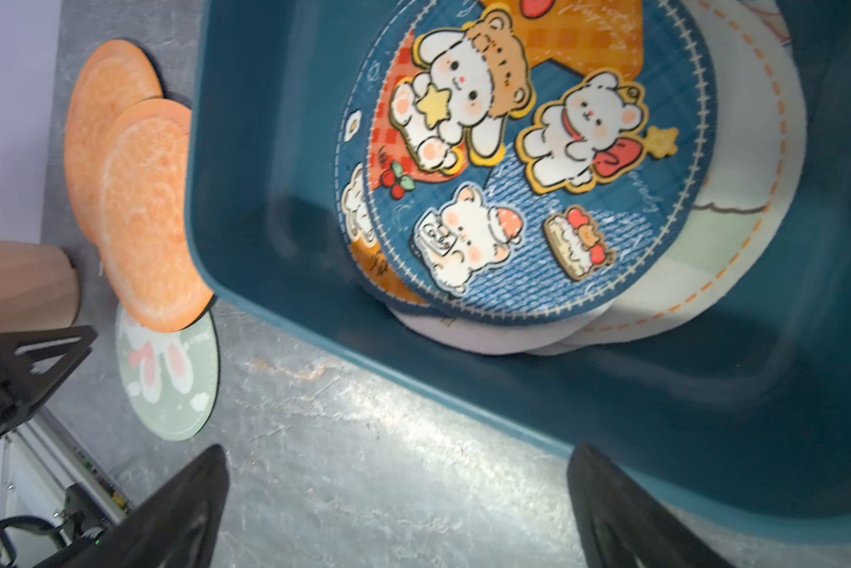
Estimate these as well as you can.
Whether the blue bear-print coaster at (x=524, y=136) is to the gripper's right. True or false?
True
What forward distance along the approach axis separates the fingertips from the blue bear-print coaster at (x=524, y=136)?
Approx. 13.0 cm
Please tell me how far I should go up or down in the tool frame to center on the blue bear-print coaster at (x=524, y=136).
Up 6.2 cm
